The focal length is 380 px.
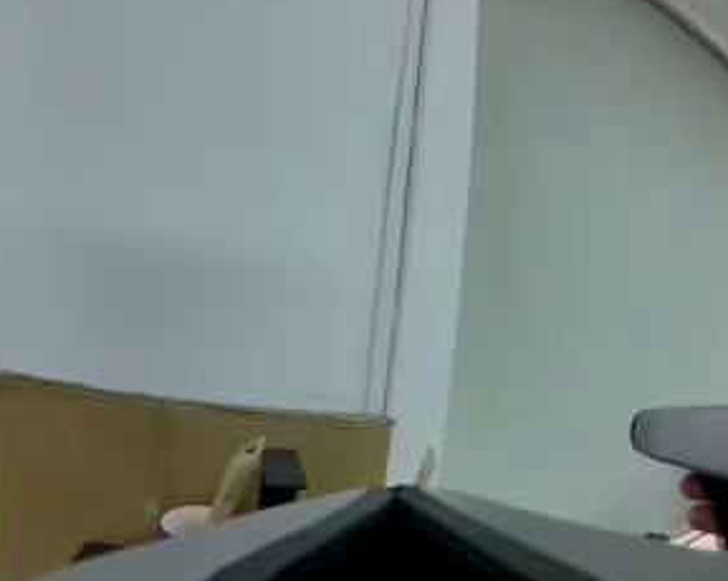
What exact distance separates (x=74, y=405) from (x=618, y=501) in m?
1.289

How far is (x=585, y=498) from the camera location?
84.7 centimetres

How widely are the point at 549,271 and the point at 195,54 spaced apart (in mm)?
849

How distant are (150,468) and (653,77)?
175.5 centimetres

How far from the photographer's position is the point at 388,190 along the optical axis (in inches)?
23.23

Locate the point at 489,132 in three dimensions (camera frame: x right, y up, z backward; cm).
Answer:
(29.1, 37.6, -83.6)

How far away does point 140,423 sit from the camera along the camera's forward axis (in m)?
0.448

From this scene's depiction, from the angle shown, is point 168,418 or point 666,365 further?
point 666,365

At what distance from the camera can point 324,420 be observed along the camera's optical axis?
499 mm

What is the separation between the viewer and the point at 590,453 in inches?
33.81

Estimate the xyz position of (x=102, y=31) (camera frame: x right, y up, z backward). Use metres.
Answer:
(-0.425, 0.419, -0.487)

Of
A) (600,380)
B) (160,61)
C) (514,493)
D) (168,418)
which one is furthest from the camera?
(600,380)

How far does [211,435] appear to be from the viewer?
18.29 inches

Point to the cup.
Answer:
(195,521)

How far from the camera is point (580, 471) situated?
0.847 m

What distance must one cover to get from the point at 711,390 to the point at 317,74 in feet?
5.128

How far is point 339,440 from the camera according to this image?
49.8cm

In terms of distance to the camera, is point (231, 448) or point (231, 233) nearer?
point (231, 448)
